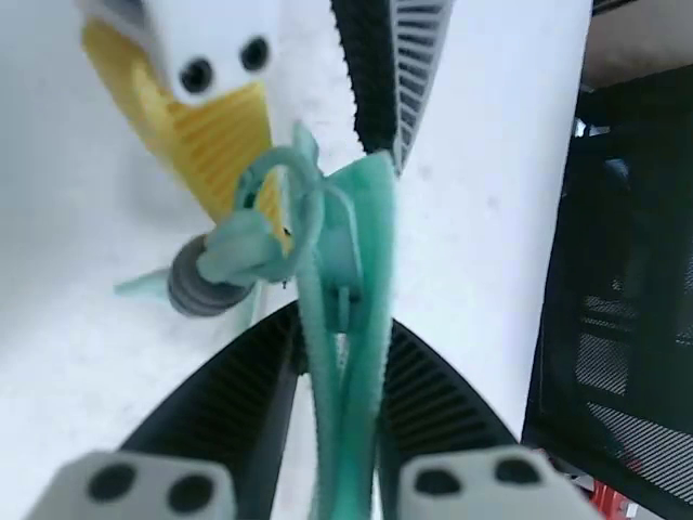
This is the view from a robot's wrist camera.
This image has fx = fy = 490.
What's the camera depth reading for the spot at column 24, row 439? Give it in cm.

22.2

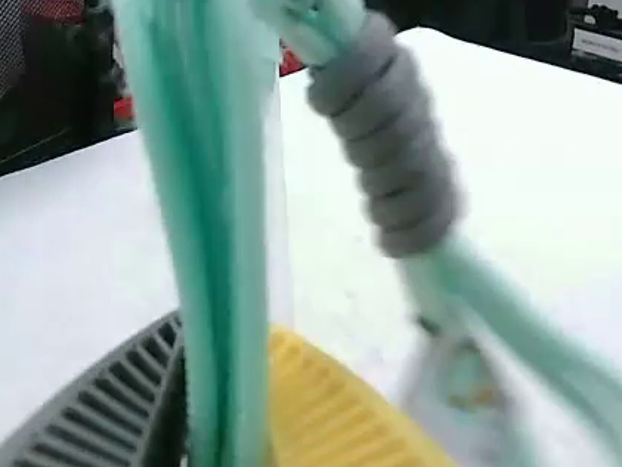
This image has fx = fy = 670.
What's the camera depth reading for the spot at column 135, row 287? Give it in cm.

41.0

